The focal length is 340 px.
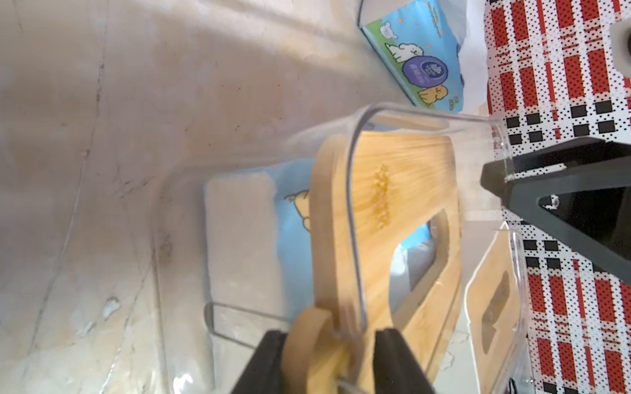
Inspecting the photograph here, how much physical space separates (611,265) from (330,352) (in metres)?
0.178

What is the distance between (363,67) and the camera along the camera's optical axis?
0.929 ft

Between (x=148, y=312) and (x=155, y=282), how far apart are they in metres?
0.011

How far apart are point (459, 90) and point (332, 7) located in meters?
0.139

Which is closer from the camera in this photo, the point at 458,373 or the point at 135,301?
the point at 135,301

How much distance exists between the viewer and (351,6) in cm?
27.4

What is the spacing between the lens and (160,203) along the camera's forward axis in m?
0.153

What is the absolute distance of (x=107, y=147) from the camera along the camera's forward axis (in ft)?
0.453

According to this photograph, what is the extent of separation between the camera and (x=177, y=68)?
15.9 centimetres

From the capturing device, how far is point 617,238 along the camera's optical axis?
0.588 ft

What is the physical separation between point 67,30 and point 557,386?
86.0 cm

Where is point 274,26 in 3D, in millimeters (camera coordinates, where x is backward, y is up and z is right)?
(-207, 101, -25)

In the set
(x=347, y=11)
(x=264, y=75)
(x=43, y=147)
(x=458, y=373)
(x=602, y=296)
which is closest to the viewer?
(x=43, y=147)

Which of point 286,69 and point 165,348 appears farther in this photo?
point 286,69

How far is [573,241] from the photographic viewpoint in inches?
7.21

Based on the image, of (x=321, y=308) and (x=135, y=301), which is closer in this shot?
(x=321, y=308)

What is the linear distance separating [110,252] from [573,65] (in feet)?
2.301

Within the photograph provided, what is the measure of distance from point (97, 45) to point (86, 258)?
3.07 inches

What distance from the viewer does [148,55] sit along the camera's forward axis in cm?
14.9

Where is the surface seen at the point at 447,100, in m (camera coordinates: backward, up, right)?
(-0.323, 0.090, 0.130)

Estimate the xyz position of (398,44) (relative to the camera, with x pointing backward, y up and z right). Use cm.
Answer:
(-27.6, 12.2, 7.0)

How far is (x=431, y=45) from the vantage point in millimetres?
269

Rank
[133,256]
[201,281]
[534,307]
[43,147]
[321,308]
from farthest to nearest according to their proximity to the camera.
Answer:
[534,307]
[201,281]
[133,256]
[43,147]
[321,308]
